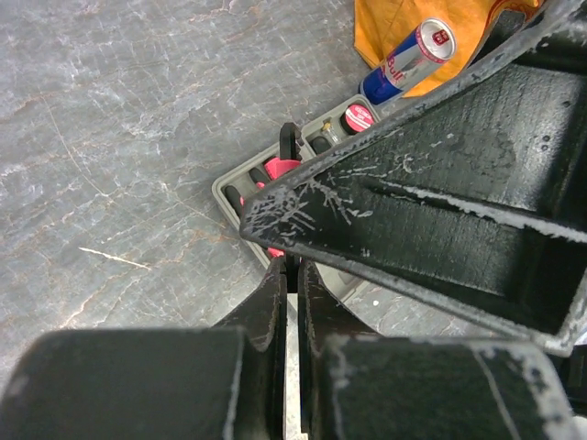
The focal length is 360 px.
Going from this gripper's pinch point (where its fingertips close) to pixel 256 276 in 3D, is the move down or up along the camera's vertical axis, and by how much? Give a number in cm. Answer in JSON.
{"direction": "down", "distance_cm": 4.3}

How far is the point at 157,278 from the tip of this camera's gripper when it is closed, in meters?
0.267

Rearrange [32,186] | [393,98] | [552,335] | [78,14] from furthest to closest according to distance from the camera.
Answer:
[393,98] > [78,14] > [32,186] > [552,335]

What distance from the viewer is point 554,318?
75 mm

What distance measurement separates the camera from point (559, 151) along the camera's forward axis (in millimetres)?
78

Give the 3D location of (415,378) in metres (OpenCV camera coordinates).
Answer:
(0.010, 0.014, 0.031)

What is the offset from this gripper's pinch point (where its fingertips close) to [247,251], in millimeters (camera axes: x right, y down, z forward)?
(-57, 15, 262)

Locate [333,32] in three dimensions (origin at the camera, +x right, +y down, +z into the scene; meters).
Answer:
(0.050, -0.272, 0.514)

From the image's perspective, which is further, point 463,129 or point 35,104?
point 35,104

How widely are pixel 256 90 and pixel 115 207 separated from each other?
0.718 ft

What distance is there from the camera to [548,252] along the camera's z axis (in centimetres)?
7.9

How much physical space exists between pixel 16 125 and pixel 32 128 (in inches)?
0.53

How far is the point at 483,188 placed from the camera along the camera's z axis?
0.083 metres

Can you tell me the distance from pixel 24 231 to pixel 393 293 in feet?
1.370

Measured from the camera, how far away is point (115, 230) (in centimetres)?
36.2

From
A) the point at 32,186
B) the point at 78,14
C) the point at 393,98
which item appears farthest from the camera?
the point at 393,98

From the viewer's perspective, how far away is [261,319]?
0.085 metres

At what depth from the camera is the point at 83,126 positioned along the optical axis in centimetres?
36.7

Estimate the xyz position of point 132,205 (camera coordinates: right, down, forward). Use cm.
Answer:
(-17.3, -1.6, 37.2)

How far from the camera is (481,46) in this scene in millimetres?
153

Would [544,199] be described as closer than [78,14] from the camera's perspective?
Yes

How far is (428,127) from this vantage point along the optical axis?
84 mm

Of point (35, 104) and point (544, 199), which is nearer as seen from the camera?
point (544, 199)

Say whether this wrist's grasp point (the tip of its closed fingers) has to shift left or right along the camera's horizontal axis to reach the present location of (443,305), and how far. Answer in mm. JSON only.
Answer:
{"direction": "right", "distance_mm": 35}

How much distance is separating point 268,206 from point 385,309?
1.345 ft

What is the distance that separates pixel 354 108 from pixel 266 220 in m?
0.421
